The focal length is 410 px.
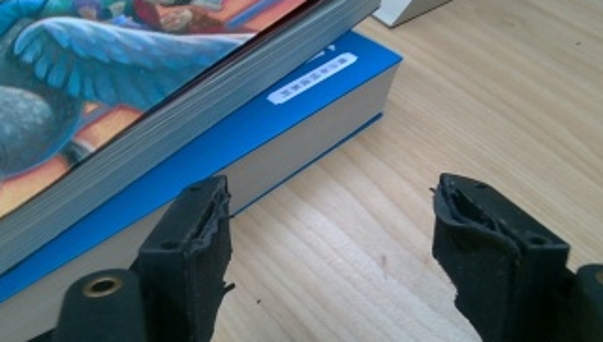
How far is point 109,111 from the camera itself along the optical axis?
122 millimetres

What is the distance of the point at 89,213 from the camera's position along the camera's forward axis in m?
0.12

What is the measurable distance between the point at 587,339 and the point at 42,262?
127mm

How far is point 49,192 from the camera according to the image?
0.11m

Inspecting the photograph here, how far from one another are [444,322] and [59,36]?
17.5cm

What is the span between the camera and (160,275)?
0.07m

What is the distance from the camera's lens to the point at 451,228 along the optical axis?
0.09m

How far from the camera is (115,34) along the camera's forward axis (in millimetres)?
149

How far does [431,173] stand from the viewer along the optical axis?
18.9 cm

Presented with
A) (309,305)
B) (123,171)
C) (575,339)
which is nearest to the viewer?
(575,339)

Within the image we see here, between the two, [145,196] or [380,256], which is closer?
[145,196]

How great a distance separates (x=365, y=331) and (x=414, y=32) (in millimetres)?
188

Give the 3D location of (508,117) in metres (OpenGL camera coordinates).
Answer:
(0.110, 0.028, -0.216)

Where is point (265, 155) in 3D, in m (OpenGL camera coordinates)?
(-0.013, 0.006, -0.153)

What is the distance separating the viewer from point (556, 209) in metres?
0.18

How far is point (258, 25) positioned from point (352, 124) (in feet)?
0.22

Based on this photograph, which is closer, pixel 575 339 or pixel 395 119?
pixel 575 339
